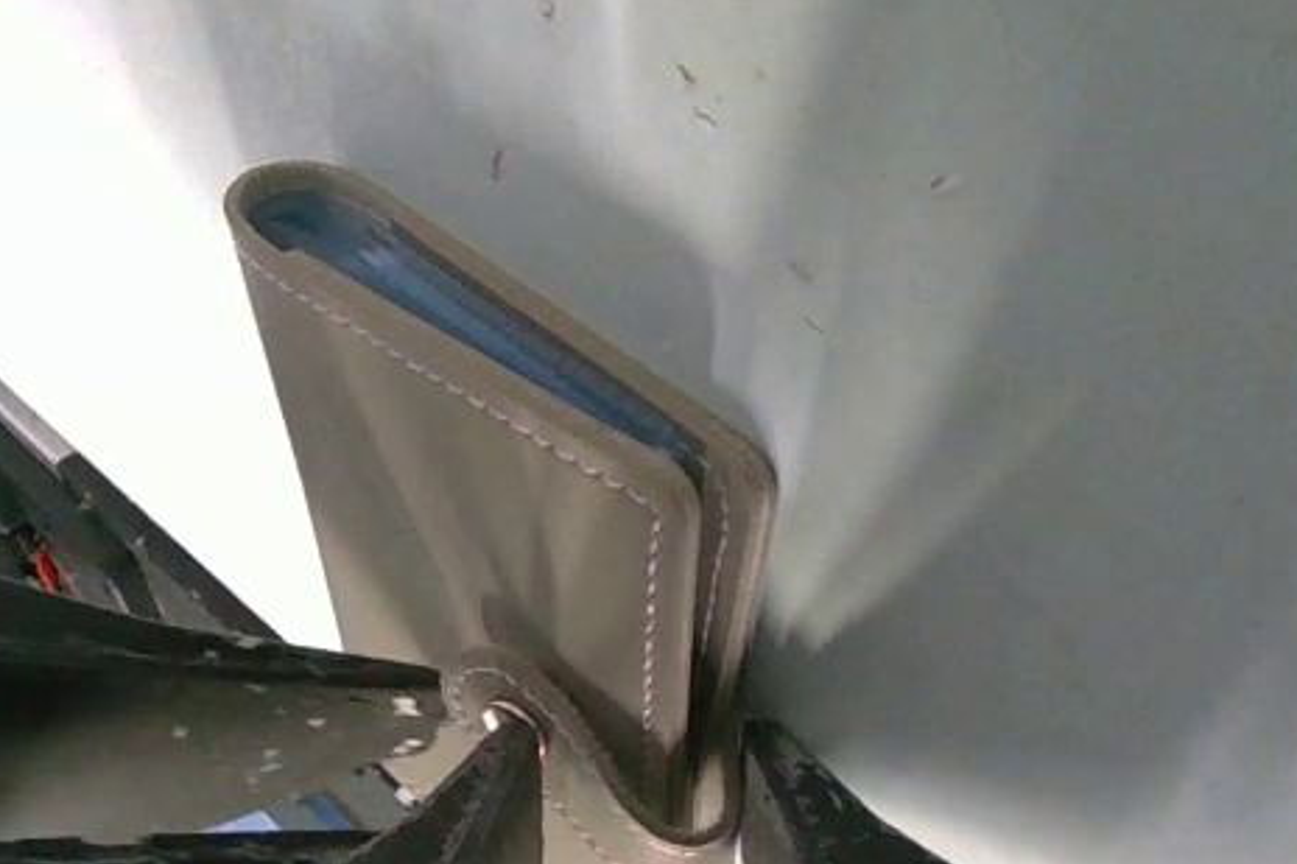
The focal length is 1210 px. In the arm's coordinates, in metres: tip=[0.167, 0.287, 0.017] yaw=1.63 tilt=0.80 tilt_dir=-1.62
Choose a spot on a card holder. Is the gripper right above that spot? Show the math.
Card holder: pixel (538, 493)
Spot straight below the gripper: (645, 741)
Error right in the image ≈ -0.010 m
Error up in the image ≈ 0.039 m
Image right, in the arm's axes = (cos(yaw), sin(yaw)) = (cos(1.63), sin(1.63)) = (-0.059, 0.998)
Image up, in the arm's axes = (-sin(yaw), cos(yaw)) = (-0.998, -0.059)
Move = error right · image right + error up · image up = -0.010 · (-0.059, 0.998) + 0.039 · (-0.998, -0.059) = (-0.038, -0.012) m
Target = tip + move = (0.167, 0.287) + (-0.038, -0.012) = (0.129, 0.275) m
Length of the move = √((-0.038)² + (-0.012)²) = 0.040 m
Lined up (within 0.02 m)? 0.040 ≥ 0.02, so no
